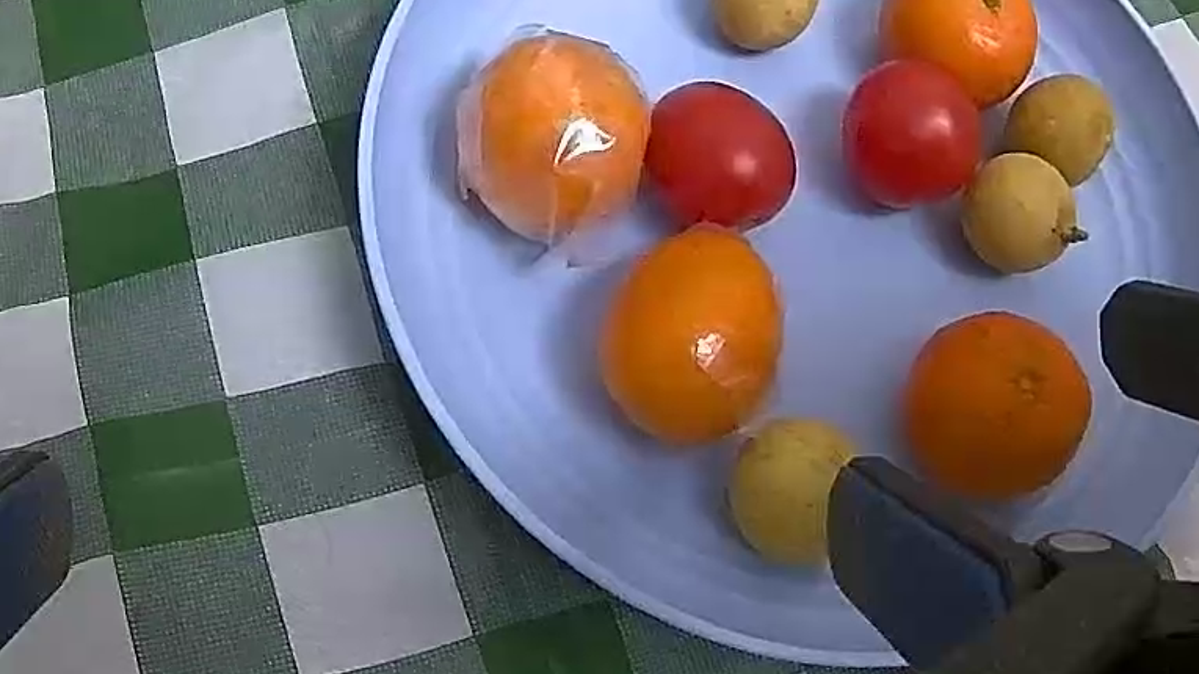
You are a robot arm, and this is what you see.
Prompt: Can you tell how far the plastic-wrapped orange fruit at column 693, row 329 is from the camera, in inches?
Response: 7.9 in

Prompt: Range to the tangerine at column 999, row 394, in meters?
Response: 0.198 m

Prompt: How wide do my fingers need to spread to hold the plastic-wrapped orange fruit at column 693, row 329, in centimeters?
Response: 3.3 cm

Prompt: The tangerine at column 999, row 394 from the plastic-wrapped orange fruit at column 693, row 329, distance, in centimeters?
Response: 6.1 cm

